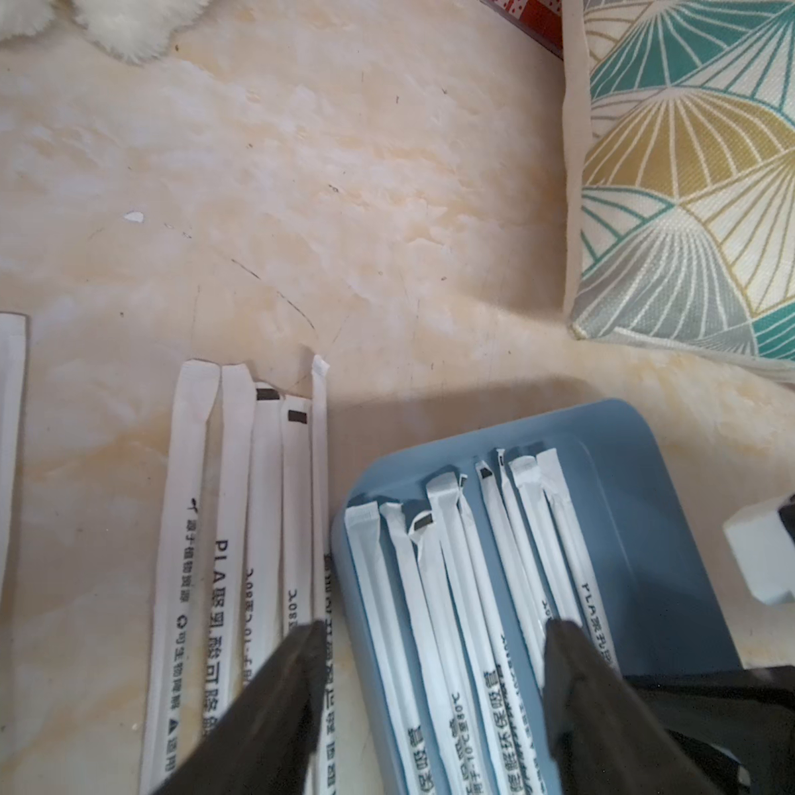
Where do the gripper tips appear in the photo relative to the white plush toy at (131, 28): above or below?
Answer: below
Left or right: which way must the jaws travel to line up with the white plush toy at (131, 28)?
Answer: left
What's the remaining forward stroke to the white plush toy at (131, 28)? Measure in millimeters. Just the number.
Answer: 190
